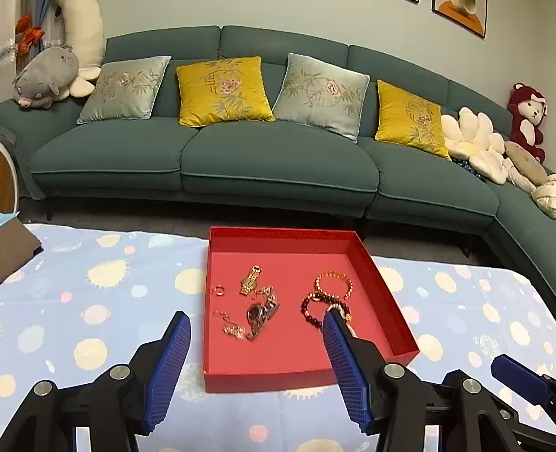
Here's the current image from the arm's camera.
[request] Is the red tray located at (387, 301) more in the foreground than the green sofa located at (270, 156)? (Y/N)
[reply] Y
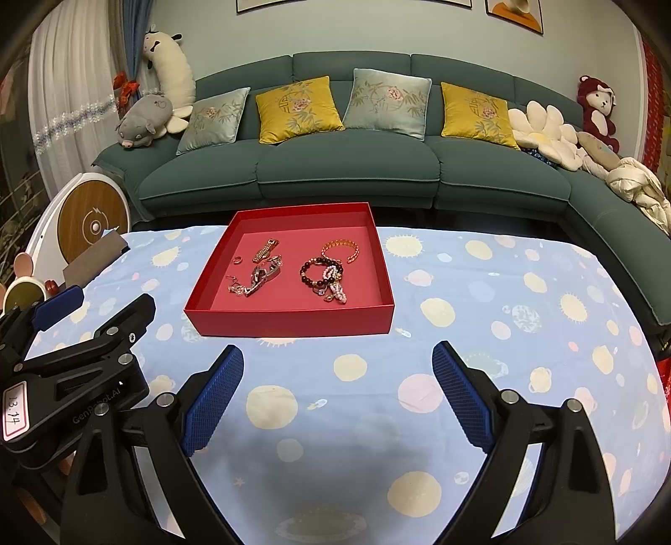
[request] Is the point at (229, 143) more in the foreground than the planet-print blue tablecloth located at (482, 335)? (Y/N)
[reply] N
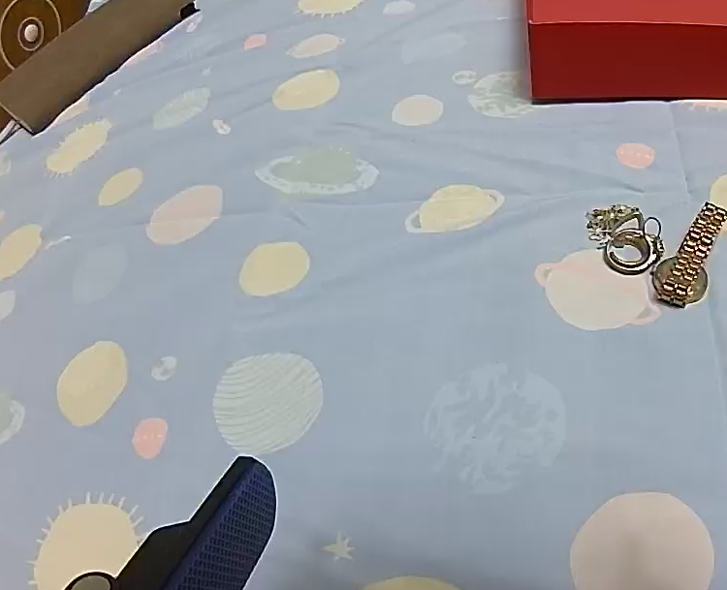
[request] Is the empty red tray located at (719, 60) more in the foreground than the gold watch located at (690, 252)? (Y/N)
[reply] N
